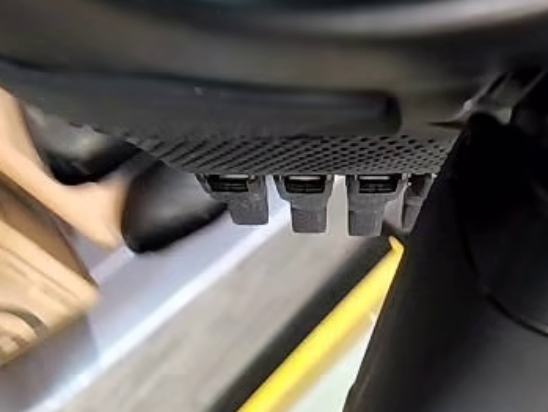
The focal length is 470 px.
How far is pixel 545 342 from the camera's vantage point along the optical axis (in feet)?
0.156

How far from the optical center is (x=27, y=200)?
1.463ft

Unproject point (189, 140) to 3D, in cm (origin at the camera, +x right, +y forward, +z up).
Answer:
(-1.3, 8.2, 1.0)

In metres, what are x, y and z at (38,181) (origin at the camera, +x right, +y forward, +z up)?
(-0.188, 0.424, 0.016)

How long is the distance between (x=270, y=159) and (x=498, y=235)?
0.056 meters

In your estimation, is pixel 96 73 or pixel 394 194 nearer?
pixel 96 73

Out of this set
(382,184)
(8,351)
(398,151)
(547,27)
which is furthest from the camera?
(8,351)

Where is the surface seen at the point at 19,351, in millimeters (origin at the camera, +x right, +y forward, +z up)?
(-243, 486, -143)

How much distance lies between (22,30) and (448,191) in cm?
5.0

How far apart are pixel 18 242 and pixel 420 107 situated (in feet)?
1.346

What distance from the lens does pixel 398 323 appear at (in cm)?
6.1

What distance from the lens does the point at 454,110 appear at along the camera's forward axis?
0.058 meters

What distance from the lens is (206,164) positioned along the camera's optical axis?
10.4cm

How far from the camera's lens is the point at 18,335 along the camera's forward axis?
472 mm

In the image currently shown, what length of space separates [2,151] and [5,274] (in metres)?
0.100

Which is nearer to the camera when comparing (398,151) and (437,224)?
(437,224)

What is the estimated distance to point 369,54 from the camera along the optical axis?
54 millimetres

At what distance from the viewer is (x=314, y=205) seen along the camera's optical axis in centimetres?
15.2

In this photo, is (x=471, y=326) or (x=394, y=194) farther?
(x=394, y=194)

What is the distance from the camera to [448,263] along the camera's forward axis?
0.176 feet

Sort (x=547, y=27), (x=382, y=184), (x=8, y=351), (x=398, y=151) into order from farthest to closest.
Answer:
(x=8, y=351)
(x=382, y=184)
(x=398, y=151)
(x=547, y=27)

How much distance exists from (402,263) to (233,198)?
0.087m
